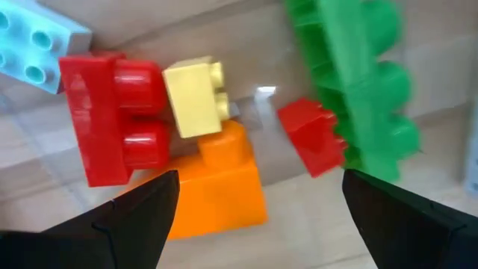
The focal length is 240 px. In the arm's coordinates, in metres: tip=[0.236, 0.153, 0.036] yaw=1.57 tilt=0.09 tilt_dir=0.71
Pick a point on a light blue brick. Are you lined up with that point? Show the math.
Light blue brick: pixel (42, 36)
Where the gripper would land: (257, 154)
Error right in the picture ≈ -0.095 m
Error up in the picture ≈ 0.061 m
Picture right, in the arm's axes = (cos(yaw), sin(yaw)) = (cos(1.57), sin(1.57)) = (0.001, 1.000)
Picture up, in the arm's axes = (-sin(yaw), cos(yaw)) = (-1.000, 0.001)
Move = error right * picture right + error up * picture up = -0.095 * (0.001, 1.000) + 0.061 * (-1.000, 0.001) = (-0.061, -0.095) m
Goal = tip + move = (0.236, 0.153) + (-0.061, -0.095) = (0.175, 0.058) m
Length of the move = sqrt((-0.061)^2 + (-0.095)^2) = 0.113 m
Lined up (within 0.02 m)? 0.113 >= 0.02, so no
